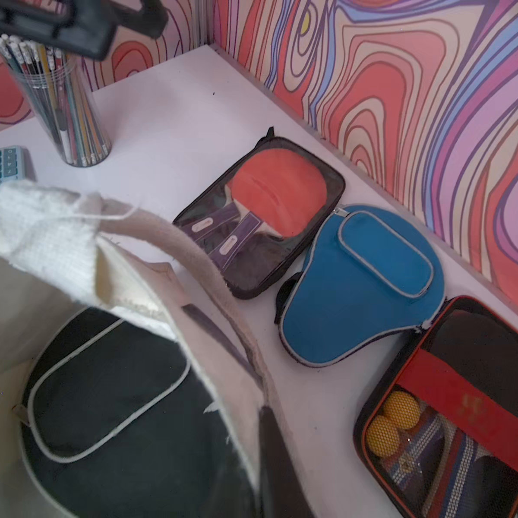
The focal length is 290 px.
Please say whether the blue case at x=368, y=292 is too wide for gripper fingers that open to 10 cm. Return JSON. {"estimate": true}
To place the blue case at x=368, y=292 at the horizontal centre of the image, should we move it left or right? Return JSON. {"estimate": "left"}
